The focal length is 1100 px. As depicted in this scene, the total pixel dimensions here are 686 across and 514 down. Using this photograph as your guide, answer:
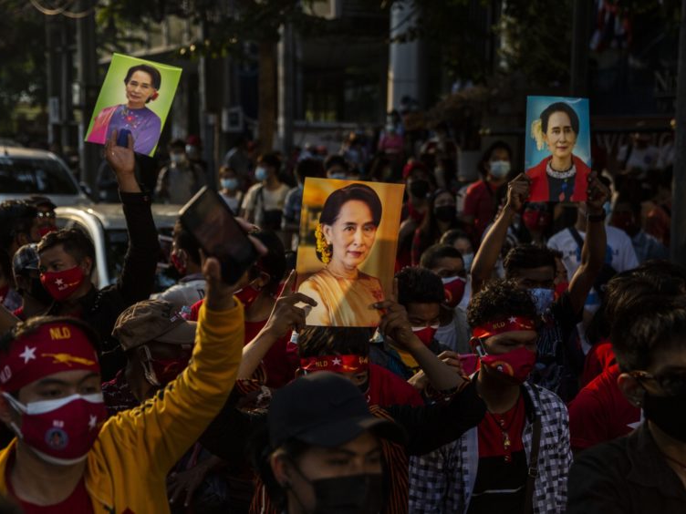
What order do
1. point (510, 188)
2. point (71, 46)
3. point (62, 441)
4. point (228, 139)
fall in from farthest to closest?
point (71, 46), point (228, 139), point (510, 188), point (62, 441)

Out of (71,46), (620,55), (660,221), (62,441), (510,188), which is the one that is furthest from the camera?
(71,46)

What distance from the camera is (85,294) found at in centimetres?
510

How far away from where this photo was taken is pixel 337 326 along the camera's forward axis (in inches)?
157

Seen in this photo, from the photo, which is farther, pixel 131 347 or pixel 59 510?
pixel 131 347

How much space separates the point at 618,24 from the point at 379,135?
7267mm

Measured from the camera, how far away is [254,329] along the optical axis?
16.1ft

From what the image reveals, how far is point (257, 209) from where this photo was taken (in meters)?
11.9

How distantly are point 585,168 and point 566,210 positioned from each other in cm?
352

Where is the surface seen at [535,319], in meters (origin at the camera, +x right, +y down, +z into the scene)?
(0.74, 0.24, 4.24)

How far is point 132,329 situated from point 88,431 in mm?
1131

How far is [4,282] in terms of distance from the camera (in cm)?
598

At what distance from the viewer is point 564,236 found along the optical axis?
7648 mm

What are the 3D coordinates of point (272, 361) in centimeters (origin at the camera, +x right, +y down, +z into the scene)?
(-31, 45, 473)

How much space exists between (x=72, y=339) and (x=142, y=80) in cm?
287

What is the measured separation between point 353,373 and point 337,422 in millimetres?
1049

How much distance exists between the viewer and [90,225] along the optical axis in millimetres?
8613

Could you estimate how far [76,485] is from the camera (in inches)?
120

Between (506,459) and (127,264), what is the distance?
83.6 inches

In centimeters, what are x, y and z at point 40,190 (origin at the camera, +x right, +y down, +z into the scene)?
(-371, -81, 1343)

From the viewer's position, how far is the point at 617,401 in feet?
13.7

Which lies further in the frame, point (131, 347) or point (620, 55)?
point (620, 55)

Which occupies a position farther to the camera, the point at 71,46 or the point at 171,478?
the point at 71,46
